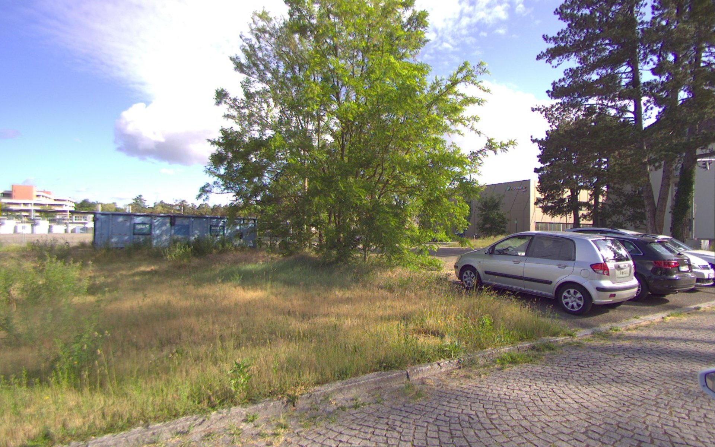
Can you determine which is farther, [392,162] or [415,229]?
[415,229]

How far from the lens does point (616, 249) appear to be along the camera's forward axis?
7342 millimetres

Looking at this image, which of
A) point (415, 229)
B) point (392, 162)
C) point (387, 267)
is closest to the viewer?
point (392, 162)

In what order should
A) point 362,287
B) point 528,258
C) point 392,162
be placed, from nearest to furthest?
point 528,258 < point 362,287 < point 392,162

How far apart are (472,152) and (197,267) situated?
27.9 ft

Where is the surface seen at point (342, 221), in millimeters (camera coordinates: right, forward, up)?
(-579, 11668, 158)

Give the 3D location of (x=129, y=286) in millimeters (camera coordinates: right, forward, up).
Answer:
(-4910, 7795, -1232)

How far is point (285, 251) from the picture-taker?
12.9 m

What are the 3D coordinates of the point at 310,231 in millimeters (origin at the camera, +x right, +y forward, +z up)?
(-1924, 14200, -215)

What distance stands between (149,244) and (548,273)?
46.0 feet

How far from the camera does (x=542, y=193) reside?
53.5m

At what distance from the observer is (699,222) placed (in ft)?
140

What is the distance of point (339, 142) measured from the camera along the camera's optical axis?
1302 centimetres

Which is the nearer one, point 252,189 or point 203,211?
point 252,189

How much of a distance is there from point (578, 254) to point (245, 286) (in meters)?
6.75

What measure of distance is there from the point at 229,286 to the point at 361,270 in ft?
11.1

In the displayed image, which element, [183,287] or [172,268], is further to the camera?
[172,268]

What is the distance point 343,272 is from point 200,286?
3.33 metres

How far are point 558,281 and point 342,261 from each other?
5.21 metres

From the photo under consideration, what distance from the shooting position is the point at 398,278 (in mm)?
8629

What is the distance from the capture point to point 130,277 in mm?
9097

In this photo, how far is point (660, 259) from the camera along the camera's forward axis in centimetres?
800

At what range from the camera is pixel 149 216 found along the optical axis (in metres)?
15.6
